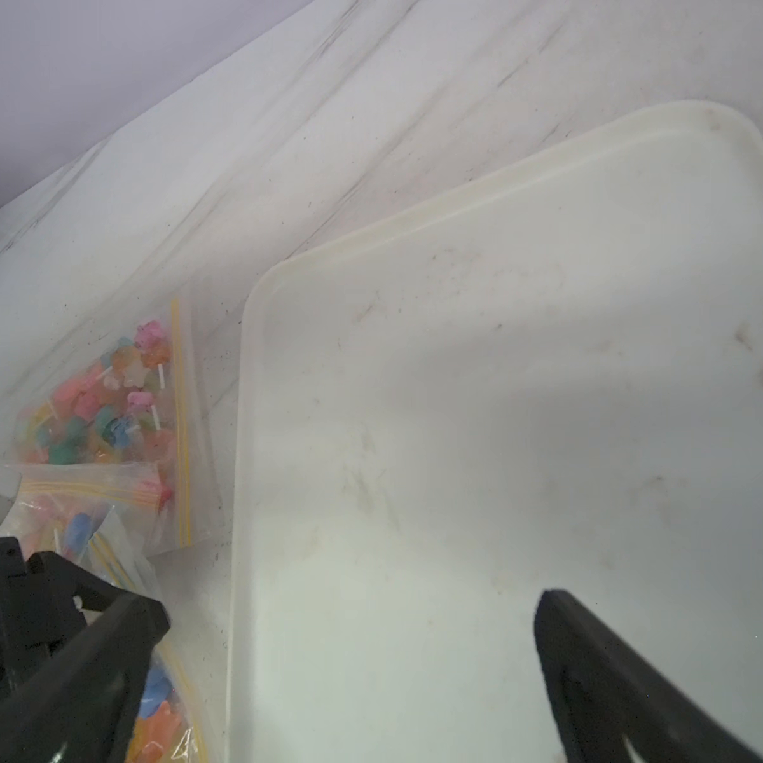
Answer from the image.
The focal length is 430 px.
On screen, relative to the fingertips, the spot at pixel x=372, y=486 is higher.
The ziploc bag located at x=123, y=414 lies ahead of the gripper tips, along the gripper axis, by 8.2 inches.
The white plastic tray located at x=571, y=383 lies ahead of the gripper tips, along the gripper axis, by 4.2 inches.
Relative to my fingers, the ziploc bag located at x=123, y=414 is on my left.
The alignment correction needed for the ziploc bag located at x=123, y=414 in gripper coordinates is 6.4 inches to the left and 3.2 inches down.
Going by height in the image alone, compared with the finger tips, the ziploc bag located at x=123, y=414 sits higher.
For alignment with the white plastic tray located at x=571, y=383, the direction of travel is right.
